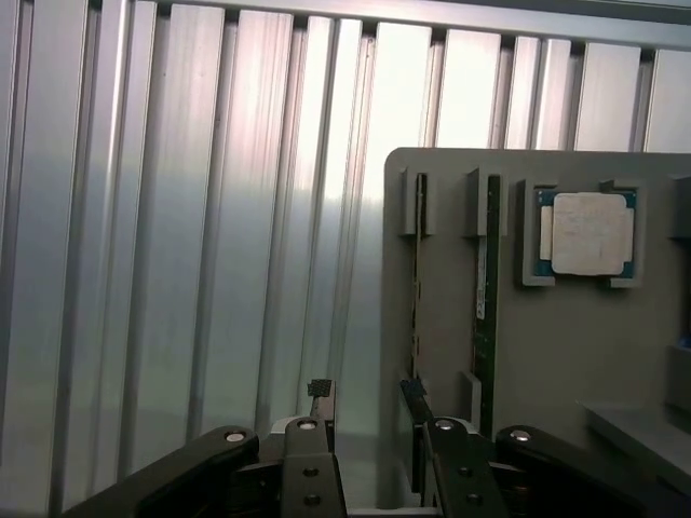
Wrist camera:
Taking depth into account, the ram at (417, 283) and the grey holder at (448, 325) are 3 centimeters apart.
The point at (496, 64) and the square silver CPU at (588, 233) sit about 11 centimeters from each other.
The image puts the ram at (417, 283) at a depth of 23 centimeters.
